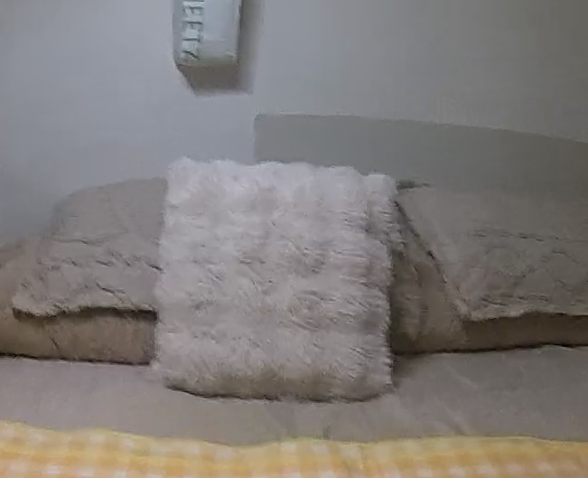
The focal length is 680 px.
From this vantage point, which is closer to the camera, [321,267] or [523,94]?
[321,267]

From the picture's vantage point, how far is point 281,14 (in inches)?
55.74

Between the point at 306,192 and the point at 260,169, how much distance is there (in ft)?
0.298

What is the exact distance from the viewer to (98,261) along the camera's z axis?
106.8 cm

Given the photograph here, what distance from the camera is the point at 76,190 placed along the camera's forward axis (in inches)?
55.02

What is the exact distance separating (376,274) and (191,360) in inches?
12.02

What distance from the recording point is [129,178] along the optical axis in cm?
141.3

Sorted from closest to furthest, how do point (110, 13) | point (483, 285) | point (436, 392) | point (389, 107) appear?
1. point (436, 392)
2. point (483, 285)
3. point (110, 13)
4. point (389, 107)

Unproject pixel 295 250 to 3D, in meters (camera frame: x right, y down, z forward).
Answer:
(0.003, 0.017, 0.993)

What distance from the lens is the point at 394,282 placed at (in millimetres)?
1166

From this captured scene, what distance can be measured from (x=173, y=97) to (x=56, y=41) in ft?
0.921

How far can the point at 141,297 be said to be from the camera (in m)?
1.051

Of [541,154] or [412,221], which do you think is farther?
[541,154]

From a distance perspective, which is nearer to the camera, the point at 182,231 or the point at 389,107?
the point at 182,231

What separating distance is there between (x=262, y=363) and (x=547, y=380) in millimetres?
483

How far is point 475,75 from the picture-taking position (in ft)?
4.948

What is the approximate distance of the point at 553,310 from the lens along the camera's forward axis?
1190 mm

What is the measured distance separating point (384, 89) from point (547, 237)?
1.565 feet

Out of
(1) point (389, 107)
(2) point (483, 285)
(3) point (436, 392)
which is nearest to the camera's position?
(3) point (436, 392)

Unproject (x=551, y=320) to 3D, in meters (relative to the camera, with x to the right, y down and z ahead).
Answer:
(0.483, 0.131, 1.196)

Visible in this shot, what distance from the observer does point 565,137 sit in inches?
61.78

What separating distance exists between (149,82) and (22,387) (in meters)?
0.731

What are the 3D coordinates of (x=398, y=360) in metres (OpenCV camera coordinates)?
(0.181, 0.203, 1.140)
